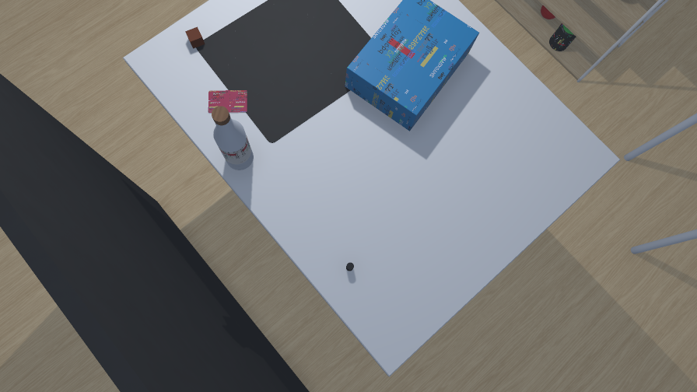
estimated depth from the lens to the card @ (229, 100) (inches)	45.7
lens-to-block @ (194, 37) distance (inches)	45.9
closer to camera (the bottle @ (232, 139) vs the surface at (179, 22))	bottle @ (232, 139)
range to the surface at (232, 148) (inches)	39.1
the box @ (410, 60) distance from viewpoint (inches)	43.9
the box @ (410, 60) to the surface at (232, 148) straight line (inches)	16.8
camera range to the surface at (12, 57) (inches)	81.4
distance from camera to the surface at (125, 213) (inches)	43.2
